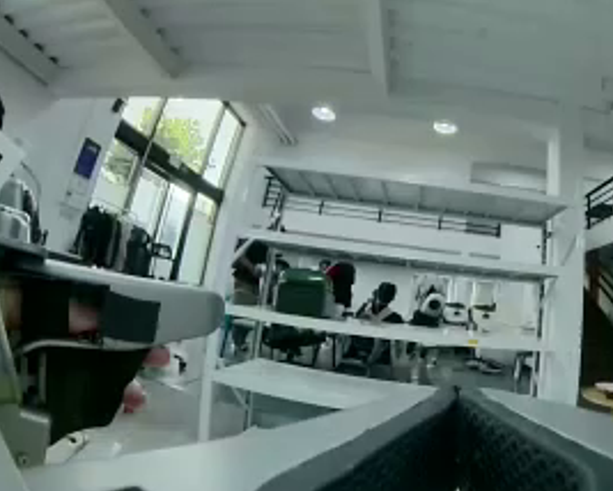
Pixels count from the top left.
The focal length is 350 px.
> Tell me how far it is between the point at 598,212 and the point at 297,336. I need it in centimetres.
625.8 centimetres.
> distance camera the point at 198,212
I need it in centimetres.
779.4 centimetres.
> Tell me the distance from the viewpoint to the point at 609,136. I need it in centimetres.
196.0 centimetres.
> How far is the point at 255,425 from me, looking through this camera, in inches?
97.4 inches.
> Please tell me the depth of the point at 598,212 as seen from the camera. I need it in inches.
205.0 inches.
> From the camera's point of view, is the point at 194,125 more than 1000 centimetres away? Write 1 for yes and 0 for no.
0
